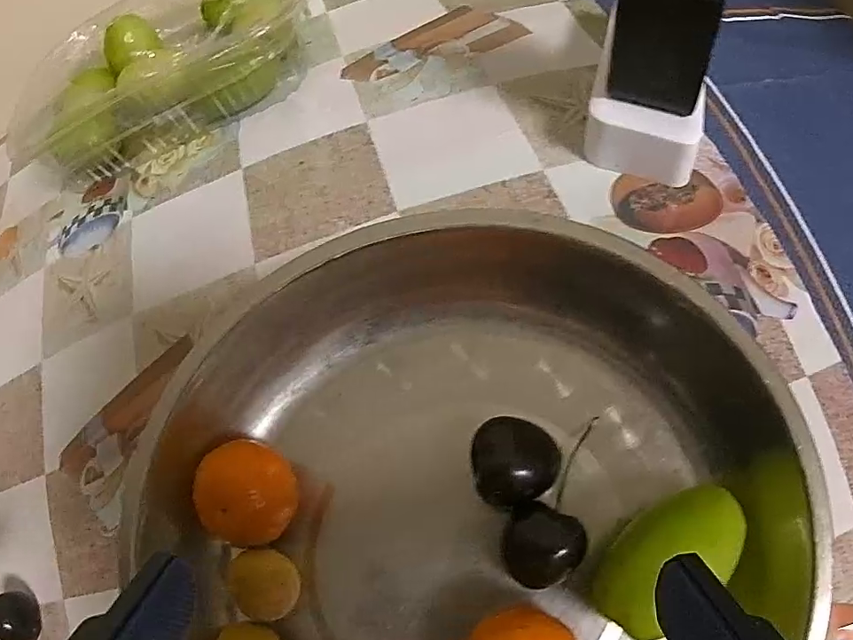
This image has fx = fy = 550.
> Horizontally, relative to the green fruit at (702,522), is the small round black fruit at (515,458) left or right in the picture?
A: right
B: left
B
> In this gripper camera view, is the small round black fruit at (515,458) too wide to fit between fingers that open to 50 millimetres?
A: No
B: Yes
A
